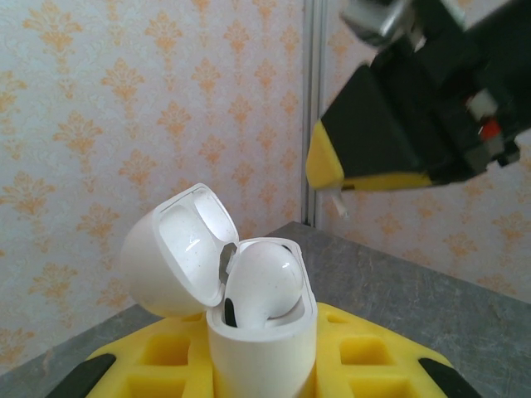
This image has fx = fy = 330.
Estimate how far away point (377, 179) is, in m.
0.162
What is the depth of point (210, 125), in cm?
56.6
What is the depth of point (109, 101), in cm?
43.5
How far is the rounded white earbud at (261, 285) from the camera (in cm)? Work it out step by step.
Actual size ≈ 1.5 cm
Endpoints: (226, 285), (302, 285)
Size in the image = 302 − 226 = 76 px
Distance from the camera = focal length × actual size ÷ size in the image = 330 × 1.5 ÷ 76 = 6.5 cm
